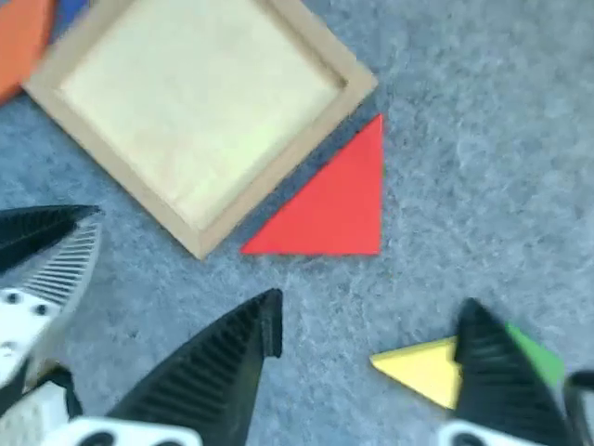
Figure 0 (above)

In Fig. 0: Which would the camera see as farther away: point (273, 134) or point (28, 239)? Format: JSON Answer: {"answer": "point (273, 134)"}
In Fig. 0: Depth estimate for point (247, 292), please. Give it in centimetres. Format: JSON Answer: {"answer_cm": 21.5}
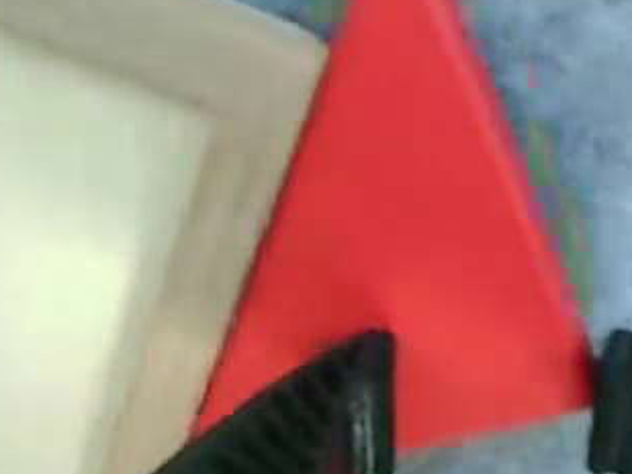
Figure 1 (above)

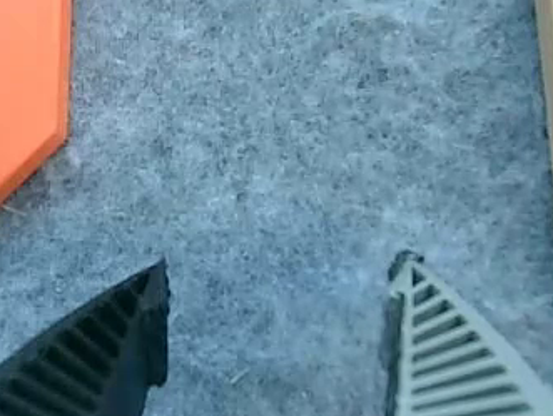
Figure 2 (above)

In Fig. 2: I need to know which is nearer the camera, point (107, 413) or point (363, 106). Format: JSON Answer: {"answer": "point (107, 413)"}
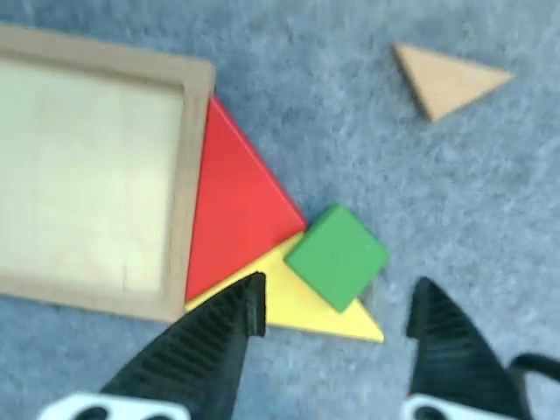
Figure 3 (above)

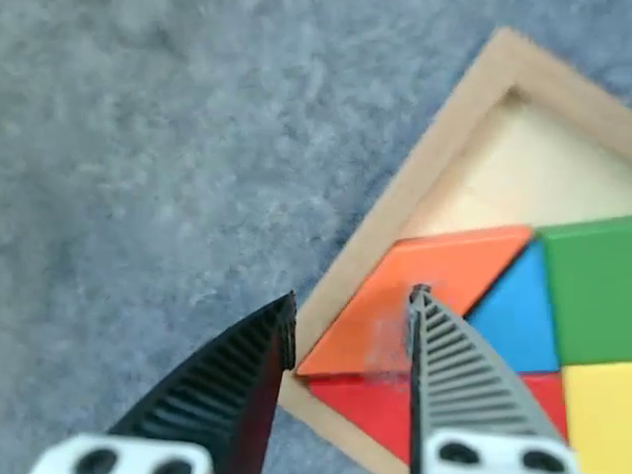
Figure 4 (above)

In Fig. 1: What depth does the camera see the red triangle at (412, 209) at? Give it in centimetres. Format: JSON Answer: {"answer_cm": 12.2}
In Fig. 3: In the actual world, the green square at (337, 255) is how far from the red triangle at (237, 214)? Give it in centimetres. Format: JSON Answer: {"answer_cm": 4.6}
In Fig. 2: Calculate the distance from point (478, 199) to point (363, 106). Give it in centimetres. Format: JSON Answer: {"answer_cm": 2.6}
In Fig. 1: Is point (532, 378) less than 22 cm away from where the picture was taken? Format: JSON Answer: {"answer": true}
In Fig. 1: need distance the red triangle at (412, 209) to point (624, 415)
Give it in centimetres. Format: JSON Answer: {"answer_cm": 3.8}
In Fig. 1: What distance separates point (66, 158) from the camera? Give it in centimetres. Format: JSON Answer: {"answer_cm": 12.7}
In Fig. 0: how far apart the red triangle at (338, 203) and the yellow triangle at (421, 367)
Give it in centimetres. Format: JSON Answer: {"answer_cm": 9.1}
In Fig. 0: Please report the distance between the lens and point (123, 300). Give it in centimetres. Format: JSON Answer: {"answer_cm": 21.8}
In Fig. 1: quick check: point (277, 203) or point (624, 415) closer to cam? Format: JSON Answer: {"answer": "point (624, 415)"}
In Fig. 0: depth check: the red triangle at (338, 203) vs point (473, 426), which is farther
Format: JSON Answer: {"answer": "red triangle at (338, 203)"}
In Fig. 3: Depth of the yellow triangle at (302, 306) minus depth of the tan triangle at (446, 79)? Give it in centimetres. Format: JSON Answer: {"answer_cm": 3.2}
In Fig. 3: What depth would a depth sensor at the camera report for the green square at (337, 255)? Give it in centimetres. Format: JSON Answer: {"answer_cm": 16.4}
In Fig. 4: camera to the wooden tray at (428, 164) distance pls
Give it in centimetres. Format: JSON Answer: {"answer_cm": 11.9}
